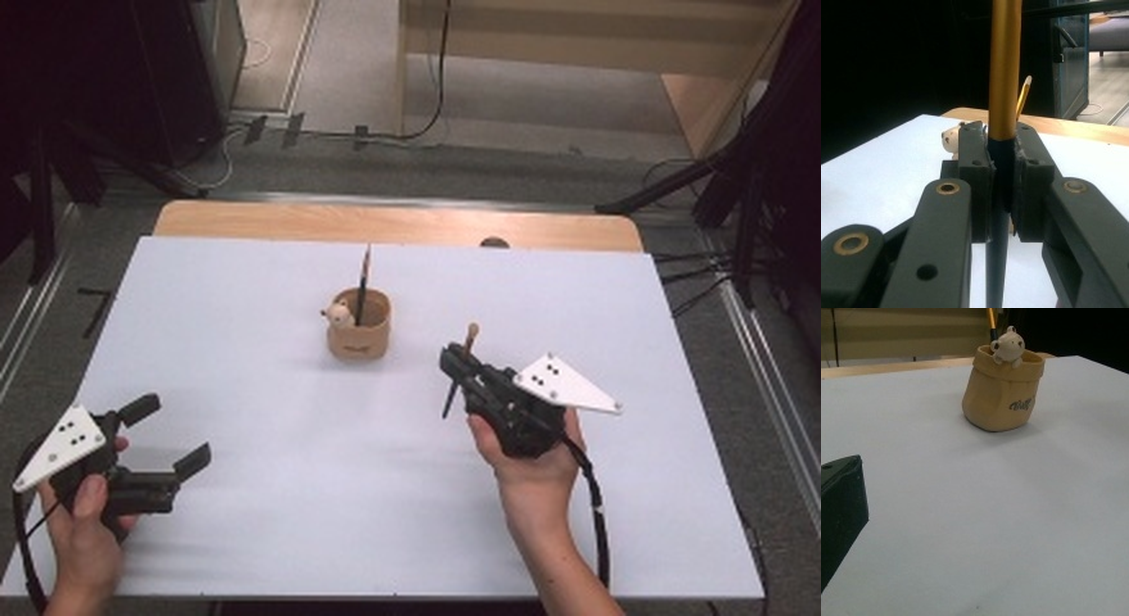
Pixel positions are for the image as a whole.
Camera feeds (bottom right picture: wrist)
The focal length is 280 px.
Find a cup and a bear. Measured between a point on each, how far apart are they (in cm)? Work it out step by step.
Cup: at (1001, 389), depth ≈ 28.3 cm
Bear: at (1008, 345), depth ≈ 25.4 cm
Difference across the image ≈ 3.3 cm
Depth difference = 28.3 - 25.4 = 2.9 cm
Straight-line distance = sqrt(difference across the image^2 + depth difference^2) = sqrt(3.3^2 + 2.9^2) = 4.4 cm
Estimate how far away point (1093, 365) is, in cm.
63.2
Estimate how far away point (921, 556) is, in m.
0.170
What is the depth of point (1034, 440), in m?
0.309
